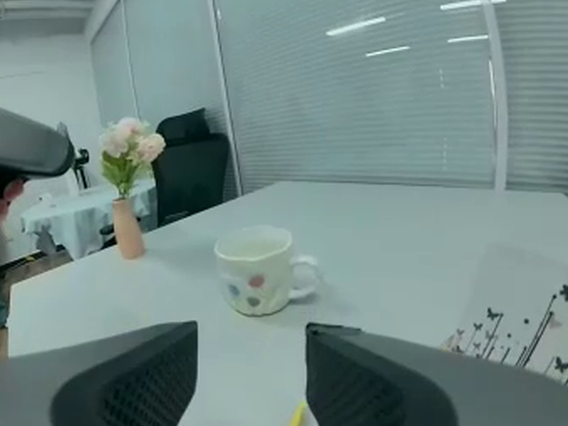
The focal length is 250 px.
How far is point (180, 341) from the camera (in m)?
0.095
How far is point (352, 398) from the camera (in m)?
0.071
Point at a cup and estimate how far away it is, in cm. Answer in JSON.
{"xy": [258, 269], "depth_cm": 27.9}
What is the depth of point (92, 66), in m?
2.640
